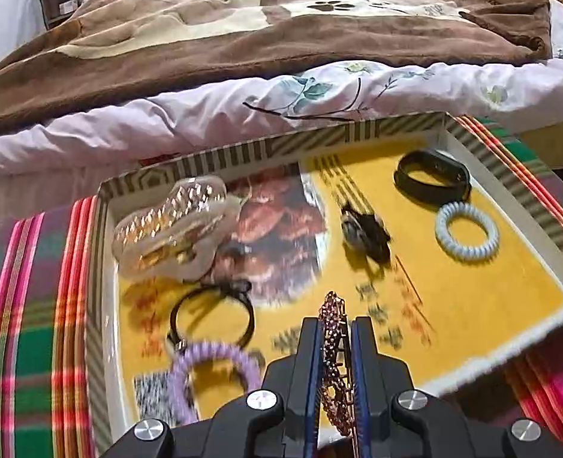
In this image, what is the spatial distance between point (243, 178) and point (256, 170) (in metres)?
0.014

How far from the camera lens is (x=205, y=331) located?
22.0 cm

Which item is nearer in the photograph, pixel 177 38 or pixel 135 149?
pixel 135 149

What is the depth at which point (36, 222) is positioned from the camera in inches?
12.07

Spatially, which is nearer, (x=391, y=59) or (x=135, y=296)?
(x=135, y=296)

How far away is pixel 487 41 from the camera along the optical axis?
751 millimetres

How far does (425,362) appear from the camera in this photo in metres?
0.194

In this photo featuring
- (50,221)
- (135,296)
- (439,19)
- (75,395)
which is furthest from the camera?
(439,19)

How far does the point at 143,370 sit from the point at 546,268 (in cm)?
29.6

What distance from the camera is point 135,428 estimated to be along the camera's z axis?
0.225 ft

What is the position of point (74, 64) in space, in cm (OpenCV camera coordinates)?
(-46.3, -34.8, 65.2)

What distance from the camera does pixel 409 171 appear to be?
311mm

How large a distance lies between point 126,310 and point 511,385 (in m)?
0.255

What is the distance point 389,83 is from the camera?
0.554 metres

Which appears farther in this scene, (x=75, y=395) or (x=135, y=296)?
(x=135, y=296)

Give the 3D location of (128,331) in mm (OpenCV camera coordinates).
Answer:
(-103, 66, 224)

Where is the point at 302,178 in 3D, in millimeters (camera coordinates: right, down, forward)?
(18, -43, 313)

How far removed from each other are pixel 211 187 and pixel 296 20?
0.715 metres

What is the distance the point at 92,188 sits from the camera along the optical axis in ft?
1.873

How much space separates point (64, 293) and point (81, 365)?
6.7cm

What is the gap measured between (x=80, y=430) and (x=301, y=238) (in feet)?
0.669

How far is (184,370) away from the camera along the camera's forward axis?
7.39 inches

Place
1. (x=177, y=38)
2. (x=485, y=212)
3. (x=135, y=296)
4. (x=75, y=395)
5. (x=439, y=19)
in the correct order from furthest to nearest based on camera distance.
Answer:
(x=439, y=19), (x=177, y=38), (x=485, y=212), (x=135, y=296), (x=75, y=395)
